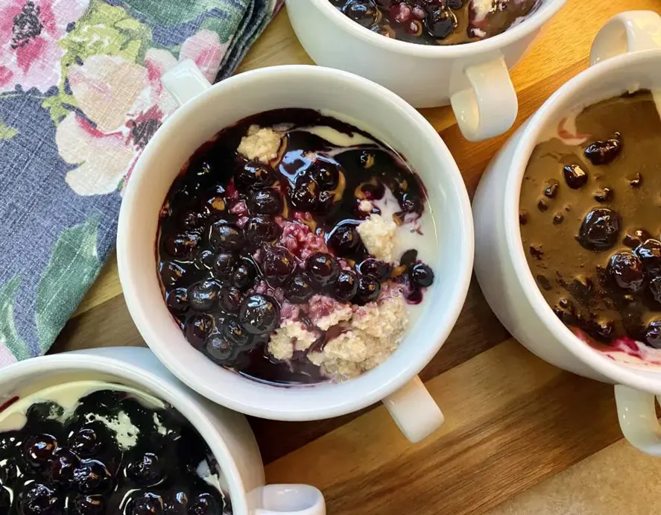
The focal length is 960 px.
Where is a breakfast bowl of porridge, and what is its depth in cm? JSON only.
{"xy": [296, 246], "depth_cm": 31.9}
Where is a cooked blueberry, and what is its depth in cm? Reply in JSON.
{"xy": [599, 229], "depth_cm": 31.7}
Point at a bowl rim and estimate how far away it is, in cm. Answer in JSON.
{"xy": [355, 384], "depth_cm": 31.2}
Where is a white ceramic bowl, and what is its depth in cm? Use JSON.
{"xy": [343, 106], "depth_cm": 32.1}
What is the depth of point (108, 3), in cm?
35.6
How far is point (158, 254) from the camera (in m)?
0.32
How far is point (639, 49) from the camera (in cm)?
31.3
